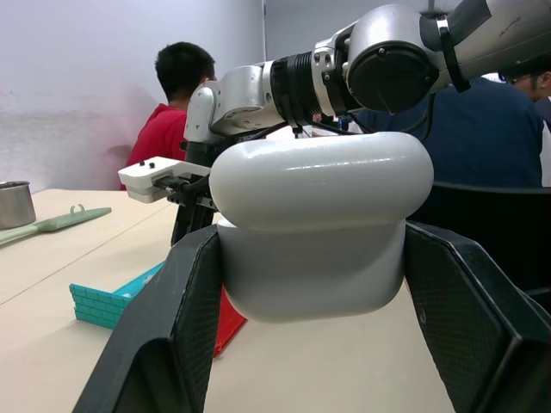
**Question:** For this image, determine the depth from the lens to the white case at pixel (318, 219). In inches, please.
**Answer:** Somewhere near 3.1 inches.

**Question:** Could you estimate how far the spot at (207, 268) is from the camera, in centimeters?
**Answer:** Roughly 7.9 centimeters.

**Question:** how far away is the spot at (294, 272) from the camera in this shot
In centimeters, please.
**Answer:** Around 8.9 centimeters.

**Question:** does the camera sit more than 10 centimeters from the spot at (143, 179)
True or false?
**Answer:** true

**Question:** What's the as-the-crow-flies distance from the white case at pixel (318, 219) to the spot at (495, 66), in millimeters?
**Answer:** roughly 273 millimeters

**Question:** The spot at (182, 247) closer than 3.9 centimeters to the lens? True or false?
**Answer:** false

